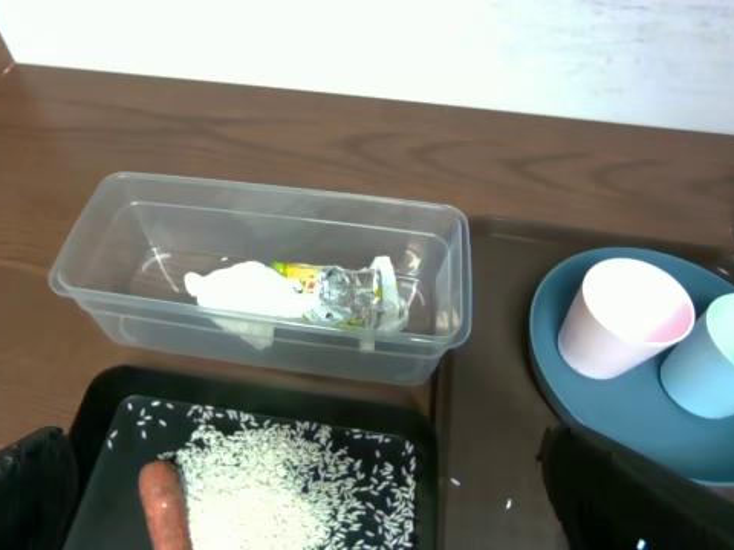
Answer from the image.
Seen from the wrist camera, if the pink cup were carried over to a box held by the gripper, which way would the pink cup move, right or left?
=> left
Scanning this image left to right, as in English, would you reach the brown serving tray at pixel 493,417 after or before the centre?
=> after
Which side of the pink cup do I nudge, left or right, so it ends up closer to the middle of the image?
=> right
